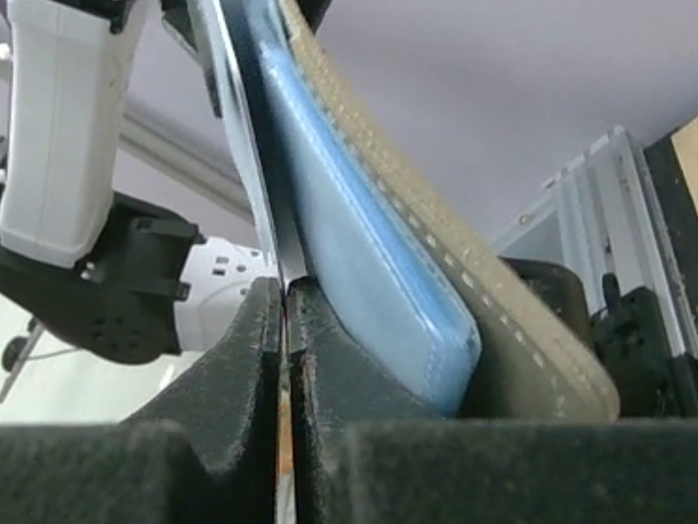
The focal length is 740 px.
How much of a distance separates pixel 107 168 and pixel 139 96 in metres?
0.349

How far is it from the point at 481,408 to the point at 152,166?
0.699 metres

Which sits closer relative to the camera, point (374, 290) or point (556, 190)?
point (374, 290)

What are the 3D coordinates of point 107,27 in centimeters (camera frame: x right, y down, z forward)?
(-11.2, -10.9, 32.7)

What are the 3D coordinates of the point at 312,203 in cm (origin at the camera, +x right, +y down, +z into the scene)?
(-0.7, -1.0, 13.1)

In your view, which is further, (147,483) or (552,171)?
(552,171)

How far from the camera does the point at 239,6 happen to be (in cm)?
13.1

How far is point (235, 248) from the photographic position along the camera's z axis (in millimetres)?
483

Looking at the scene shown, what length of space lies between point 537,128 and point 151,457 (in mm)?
726

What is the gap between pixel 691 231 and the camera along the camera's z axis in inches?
23.06

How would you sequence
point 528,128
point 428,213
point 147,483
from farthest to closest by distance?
point 528,128 > point 428,213 > point 147,483

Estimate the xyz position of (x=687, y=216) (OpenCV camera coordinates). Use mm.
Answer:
(265, -36, 598)

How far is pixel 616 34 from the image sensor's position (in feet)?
2.091

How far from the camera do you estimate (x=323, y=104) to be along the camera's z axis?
0.122 metres

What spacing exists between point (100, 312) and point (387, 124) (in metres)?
0.383

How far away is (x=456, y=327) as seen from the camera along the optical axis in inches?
4.26

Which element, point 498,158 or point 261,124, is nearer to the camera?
point 261,124

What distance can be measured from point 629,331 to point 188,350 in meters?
0.326

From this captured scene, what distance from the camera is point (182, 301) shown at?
1.498 feet

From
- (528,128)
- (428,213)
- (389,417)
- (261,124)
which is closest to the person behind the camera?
(389,417)

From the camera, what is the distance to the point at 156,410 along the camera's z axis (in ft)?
0.269

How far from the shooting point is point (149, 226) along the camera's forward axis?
0.481 metres

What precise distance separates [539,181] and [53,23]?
555mm
